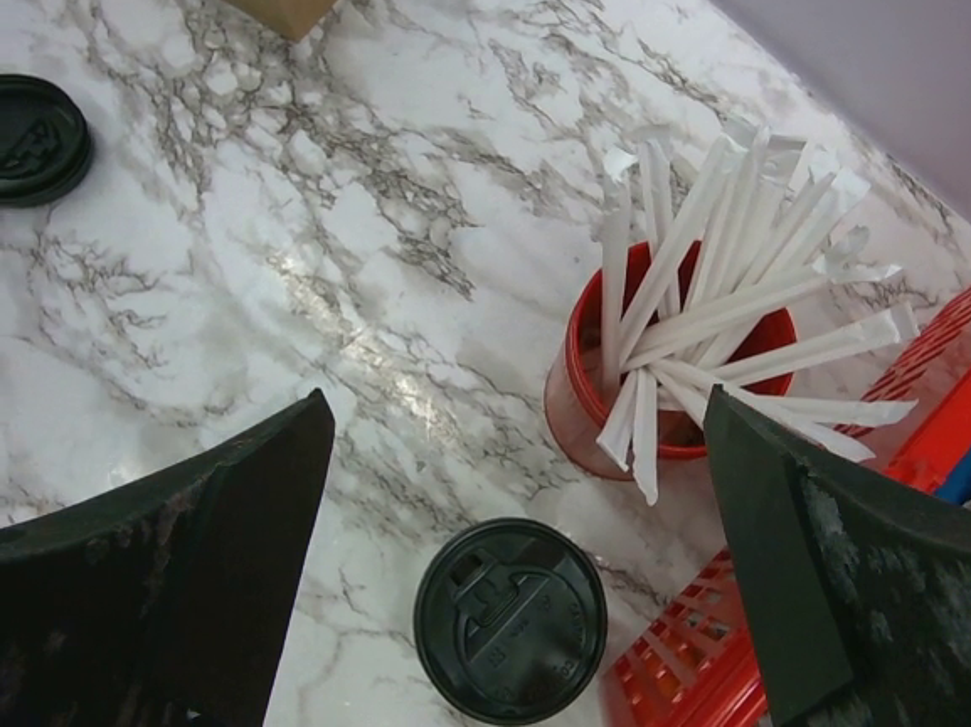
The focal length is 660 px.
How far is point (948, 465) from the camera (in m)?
0.214
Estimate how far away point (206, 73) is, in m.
0.499
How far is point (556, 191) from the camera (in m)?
0.495
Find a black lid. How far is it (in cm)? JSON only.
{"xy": [510, 604], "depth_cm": 30.0}
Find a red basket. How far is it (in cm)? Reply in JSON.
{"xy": [667, 680], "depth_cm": 27.9}
